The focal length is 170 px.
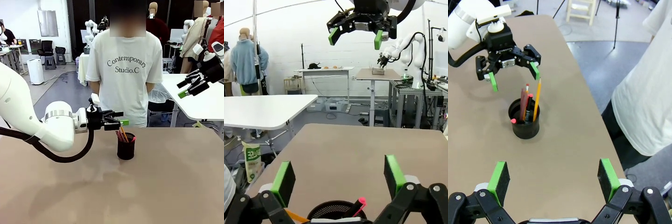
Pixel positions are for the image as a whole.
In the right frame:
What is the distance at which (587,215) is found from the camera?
15.82 inches

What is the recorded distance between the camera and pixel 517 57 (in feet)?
1.312

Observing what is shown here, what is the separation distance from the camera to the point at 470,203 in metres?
0.083

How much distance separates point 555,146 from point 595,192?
0.177 metres

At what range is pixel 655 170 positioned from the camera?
1420 mm

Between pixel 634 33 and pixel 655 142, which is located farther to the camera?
pixel 634 33

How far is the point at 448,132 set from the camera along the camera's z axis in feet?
1.543

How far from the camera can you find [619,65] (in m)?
2.155

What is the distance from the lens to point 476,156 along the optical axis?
449mm

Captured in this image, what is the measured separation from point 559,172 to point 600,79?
1674mm

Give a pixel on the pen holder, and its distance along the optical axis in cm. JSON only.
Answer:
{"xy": [524, 125], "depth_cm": 42.0}

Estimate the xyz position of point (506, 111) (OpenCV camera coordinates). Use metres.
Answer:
(-0.174, -0.001, 0.537)

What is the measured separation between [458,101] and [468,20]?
1.006ft

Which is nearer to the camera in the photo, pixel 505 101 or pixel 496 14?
pixel 496 14

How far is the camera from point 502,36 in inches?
14.07

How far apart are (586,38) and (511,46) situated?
2264 millimetres

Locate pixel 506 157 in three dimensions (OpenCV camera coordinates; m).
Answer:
(-0.153, 0.131, 0.461)

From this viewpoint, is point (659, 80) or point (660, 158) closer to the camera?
point (659, 80)
